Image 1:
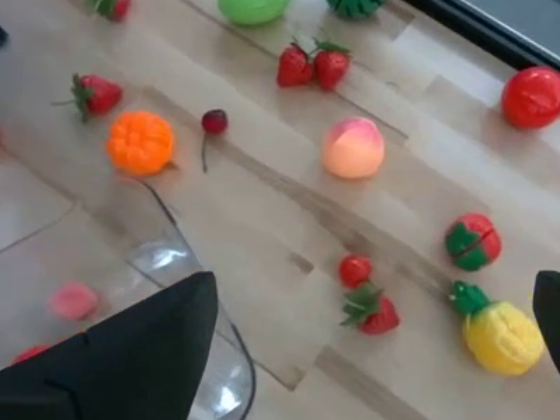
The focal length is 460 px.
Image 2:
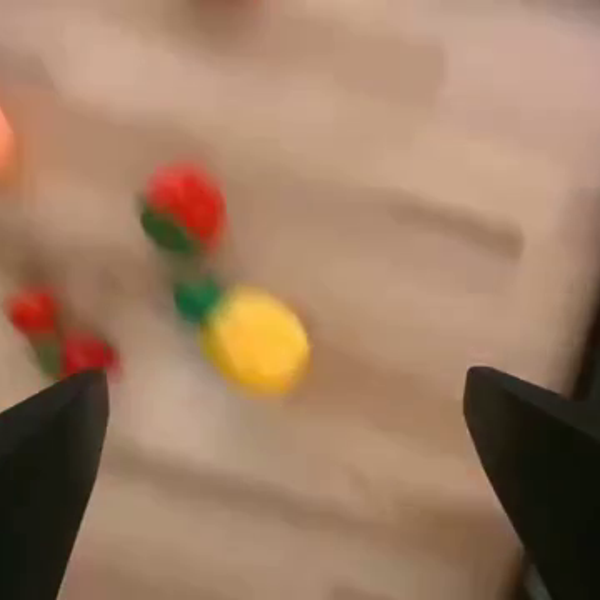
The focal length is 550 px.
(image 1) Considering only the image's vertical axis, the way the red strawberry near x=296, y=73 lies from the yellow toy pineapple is up.
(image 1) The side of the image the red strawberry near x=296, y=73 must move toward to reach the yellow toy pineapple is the right.
